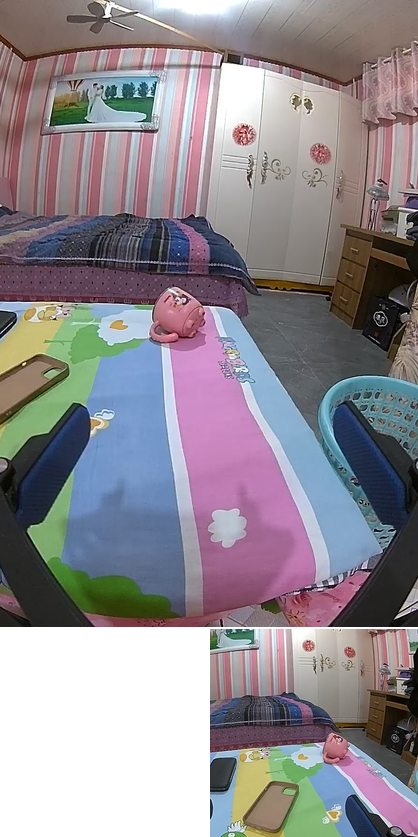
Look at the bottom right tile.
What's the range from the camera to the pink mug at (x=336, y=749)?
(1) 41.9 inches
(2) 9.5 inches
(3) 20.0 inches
(3)
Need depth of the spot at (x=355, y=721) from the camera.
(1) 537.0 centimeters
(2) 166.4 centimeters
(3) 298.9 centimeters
(3)
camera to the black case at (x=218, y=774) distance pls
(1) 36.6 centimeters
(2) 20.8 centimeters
(1)
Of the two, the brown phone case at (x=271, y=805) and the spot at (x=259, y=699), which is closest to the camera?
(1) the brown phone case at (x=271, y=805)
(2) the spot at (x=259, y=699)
(1)
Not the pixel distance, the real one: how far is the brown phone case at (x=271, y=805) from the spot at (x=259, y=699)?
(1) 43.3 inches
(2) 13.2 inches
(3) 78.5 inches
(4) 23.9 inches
(3)
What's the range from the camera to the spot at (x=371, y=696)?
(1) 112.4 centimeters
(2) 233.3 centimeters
(2)
